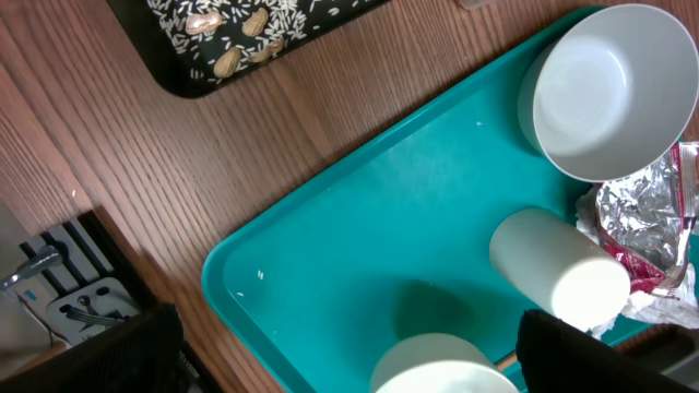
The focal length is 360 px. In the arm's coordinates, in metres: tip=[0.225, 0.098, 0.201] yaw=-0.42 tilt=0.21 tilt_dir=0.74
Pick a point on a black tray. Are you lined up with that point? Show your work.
Black tray: pixel (173, 66)
Where the gripper would land: (329, 173)
Error right in the image ≈ -0.114 m
Error up in the image ≈ 0.082 m
Image right, in the arm's axes = (cos(yaw), sin(yaw)) = (cos(-0.42), sin(-0.42)) = (0.913, -0.408)
Image up, in the arm's axes = (-sin(yaw), cos(yaw)) = (0.408, 0.913)
Move = error right * image right + error up * image up = -0.114 * (0.913, -0.408) + 0.082 * (0.408, 0.913) = (-0.071, 0.121) m
New position = tip + move = (0.225, 0.098) + (-0.071, 0.121) = (0.154, 0.219) m
Length of the move = sqrt((-0.071)^2 + 0.121^2) = 0.140 m
Lined up (within 0.02 m)? 0.140 >= 0.02, so no
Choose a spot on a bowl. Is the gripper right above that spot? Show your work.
Bowl: pixel (609, 88)
Where the gripper would land: (329, 173)
Error right in the image ≈ 0.228 m
Error up in the image ≈ 0.070 m
Image right, in the arm's axes = (cos(yaw), sin(yaw)) = (cos(-0.42), sin(-0.42)) = (0.913, -0.408)
Image up, in the arm's axes = (-sin(yaw), cos(yaw)) = (0.408, 0.913)
Move = error right * image right + error up * image up = 0.228 * (0.913, -0.408) + 0.070 * (0.408, 0.913) = (0.237, -0.029) m
New position = tip + move = (0.225, 0.098) + (0.237, -0.029) = (0.462, 0.069) m
Length of the move = sqrt(0.237^2 + (-0.029)^2) = 0.239 m
Lined up (within 0.02 m)? 0.239 >= 0.02, so no
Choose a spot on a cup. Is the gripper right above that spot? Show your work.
Cup: pixel (552, 262)
Where the gripper would land: (329, 173)
Error right in the image ≈ 0.158 m
Error up in the image ≈ -0.052 m
Image right, in the arm's axes = (cos(yaw), sin(yaw)) = (cos(-0.42), sin(-0.42)) = (0.913, -0.408)
Image up, in the arm's axes = (-sin(yaw), cos(yaw)) = (0.408, 0.913)
Move = error right * image right + error up * image up = 0.158 * (0.913, -0.408) + (-0.052) * (0.408, 0.913) = (0.123, -0.112) m
New position = tip + move = (0.225, 0.098) + (0.123, -0.112) = (0.348, -0.014) m
Length of the move = sqrt(0.123^2 + (-0.112)^2) = 0.166 m
Lined up (within 0.02 m)? 0.166 >= 0.02, so no
